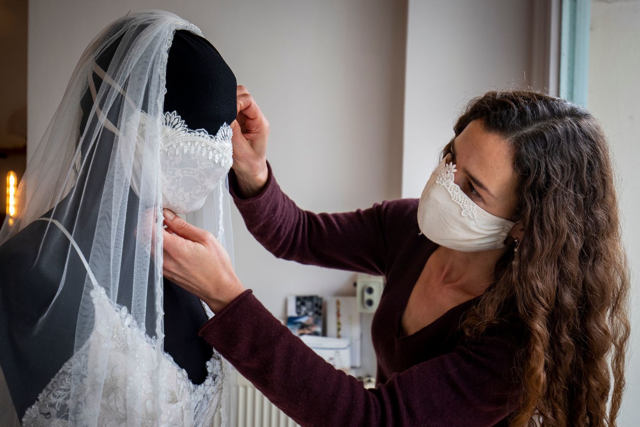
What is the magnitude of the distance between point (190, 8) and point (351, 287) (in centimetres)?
151

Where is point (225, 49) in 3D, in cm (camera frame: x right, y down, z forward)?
(-45, -77, 223)

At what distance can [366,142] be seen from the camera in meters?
2.18

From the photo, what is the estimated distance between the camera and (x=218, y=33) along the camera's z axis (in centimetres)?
223

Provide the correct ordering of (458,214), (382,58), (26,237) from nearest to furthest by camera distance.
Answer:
(26,237) < (458,214) < (382,58)

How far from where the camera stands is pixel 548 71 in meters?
1.75

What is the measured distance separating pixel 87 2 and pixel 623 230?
2.51 m

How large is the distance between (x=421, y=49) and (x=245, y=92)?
1127 millimetres

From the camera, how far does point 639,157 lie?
147 cm

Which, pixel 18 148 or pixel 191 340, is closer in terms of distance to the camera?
pixel 191 340

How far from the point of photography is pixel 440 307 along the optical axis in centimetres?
113

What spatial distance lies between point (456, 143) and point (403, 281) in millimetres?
379

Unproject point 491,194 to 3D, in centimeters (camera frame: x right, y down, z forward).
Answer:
(36, -4, 101)

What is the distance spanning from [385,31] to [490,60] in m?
0.49

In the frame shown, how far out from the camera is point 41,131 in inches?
96.4

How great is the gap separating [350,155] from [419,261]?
1025 millimetres

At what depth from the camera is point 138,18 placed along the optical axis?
796mm

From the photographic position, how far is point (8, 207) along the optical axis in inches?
88.4

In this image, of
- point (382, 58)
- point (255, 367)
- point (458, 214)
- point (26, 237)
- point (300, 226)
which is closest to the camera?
point (26, 237)

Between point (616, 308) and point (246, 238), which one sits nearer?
point (616, 308)

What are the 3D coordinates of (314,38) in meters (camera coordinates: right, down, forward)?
(-0.03, -0.80, 2.18)

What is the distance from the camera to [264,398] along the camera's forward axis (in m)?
2.01

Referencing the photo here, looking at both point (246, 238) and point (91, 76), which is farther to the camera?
point (246, 238)
